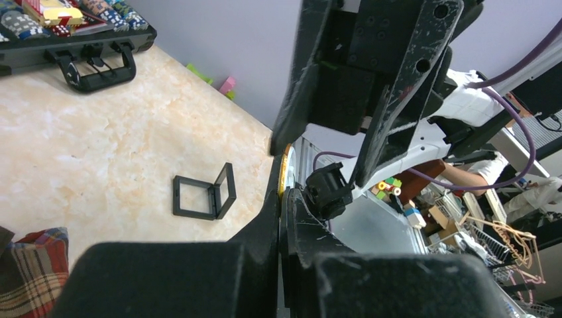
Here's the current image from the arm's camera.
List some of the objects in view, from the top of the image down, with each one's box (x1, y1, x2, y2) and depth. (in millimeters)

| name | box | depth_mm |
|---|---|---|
| poker chip | [99, 9, 130, 31] | 515 |
| poker chip | [1, 11, 50, 40] | 383 |
| black carrying case | [0, 24, 157, 93] | 376 |
| poker chip | [49, 25, 71, 37] | 428 |
| pink toy block | [219, 77, 236, 95] | 752 |
| wire basket | [435, 193, 463, 222] | 3019 |
| cardboard box | [429, 206, 449, 229] | 3025 |
| cardboard box | [438, 220, 460, 247] | 2883 |
| wire basket | [466, 223, 510, 266] | 2772 |
| plaid cloth | [0, 228, 69, 318] | 254 |

